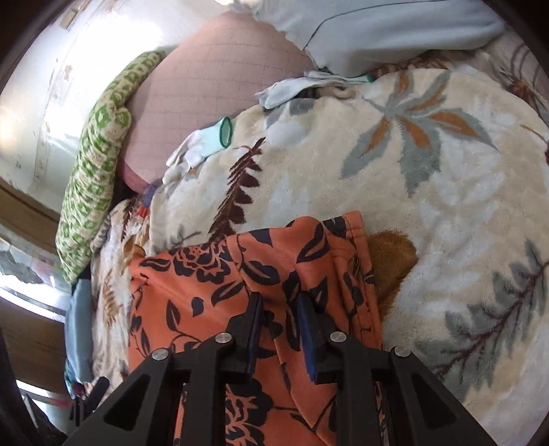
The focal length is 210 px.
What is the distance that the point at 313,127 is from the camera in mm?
205

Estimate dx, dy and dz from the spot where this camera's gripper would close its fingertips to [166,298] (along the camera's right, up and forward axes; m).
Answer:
(-0.099, -0.014, 0.032)

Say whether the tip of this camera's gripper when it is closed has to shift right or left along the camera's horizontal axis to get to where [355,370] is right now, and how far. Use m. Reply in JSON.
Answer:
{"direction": "right", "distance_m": 0.025}

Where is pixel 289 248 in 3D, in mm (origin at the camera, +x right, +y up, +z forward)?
(6, -4, 109)

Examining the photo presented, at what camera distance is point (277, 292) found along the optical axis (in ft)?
0.372

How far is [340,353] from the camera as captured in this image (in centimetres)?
6.8

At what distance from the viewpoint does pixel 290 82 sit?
20.9 centimetres

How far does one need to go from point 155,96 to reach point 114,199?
30.1 centimetres

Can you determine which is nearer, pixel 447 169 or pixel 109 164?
pixel 447 169

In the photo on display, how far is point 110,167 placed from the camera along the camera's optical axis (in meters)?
0.325

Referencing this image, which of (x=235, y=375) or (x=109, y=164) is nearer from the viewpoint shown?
(x=235, y=375)

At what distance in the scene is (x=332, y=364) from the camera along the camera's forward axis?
0.066 meters

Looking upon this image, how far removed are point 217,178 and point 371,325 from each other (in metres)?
0.243

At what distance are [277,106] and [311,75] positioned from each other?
6.3 centimetres

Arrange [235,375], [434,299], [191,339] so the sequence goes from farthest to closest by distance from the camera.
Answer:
[191,339], [434,299], [235,375]

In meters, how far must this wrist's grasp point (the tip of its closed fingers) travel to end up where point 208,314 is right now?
0.050

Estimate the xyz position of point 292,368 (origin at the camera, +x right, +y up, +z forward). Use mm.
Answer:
(7, -67, 96)

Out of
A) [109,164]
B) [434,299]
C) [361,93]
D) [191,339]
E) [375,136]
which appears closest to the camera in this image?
[434,299]

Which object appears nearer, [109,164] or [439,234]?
[439,234]

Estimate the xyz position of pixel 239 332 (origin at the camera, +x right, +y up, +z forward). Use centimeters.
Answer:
(-1.7, -3.9, 8.3)

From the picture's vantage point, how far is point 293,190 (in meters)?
0.190

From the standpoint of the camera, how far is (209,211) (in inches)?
9.61

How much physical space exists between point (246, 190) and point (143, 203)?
0.303 m

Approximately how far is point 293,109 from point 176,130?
234 mm

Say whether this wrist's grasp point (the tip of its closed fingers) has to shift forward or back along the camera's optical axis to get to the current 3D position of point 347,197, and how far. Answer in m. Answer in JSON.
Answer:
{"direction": "forward", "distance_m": 0.031}

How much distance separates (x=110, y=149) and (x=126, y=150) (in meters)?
0.050

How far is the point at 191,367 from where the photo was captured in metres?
0.063
